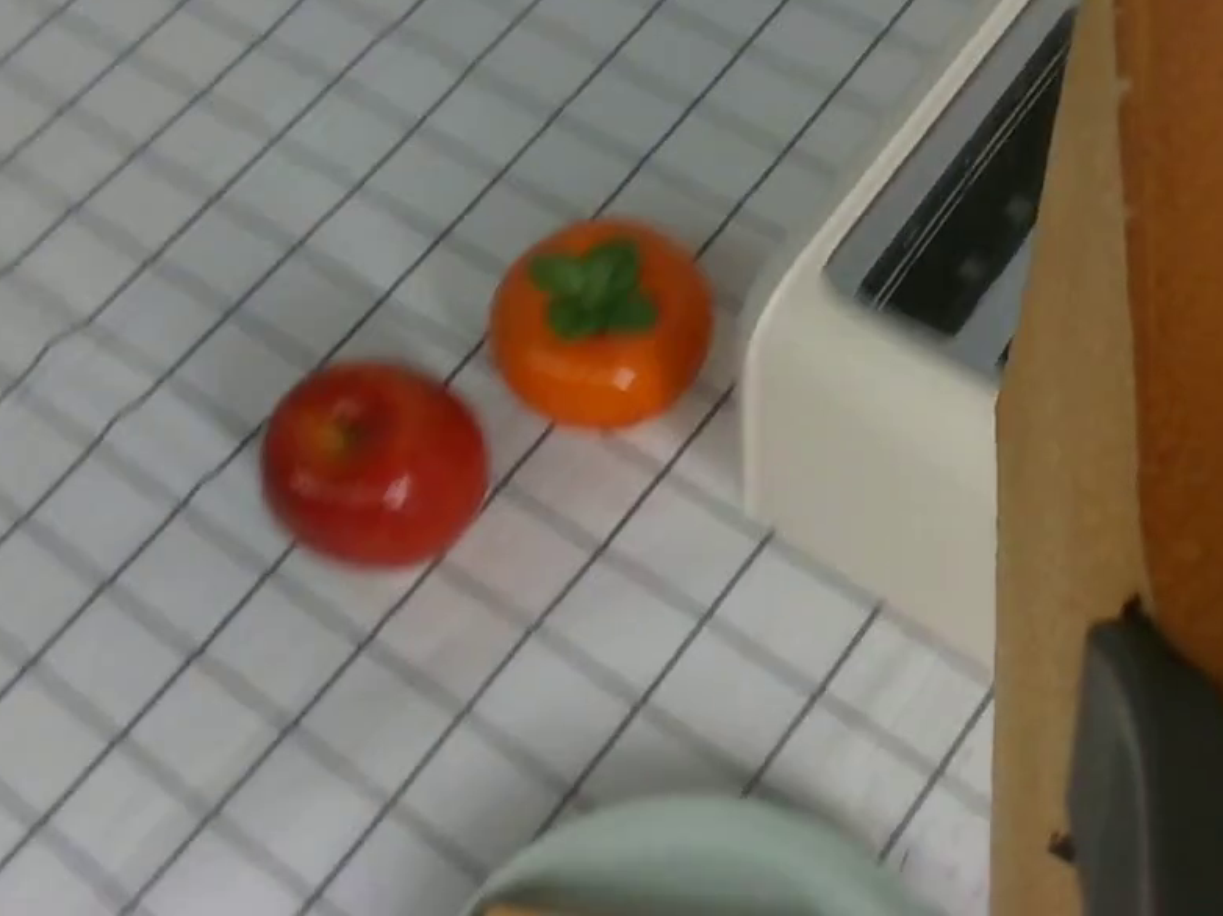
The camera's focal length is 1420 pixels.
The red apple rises 71mm from the work surface.
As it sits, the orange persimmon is 59mm tall.
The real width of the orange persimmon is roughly 84mm.
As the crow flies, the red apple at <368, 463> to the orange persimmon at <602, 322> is 98mm.
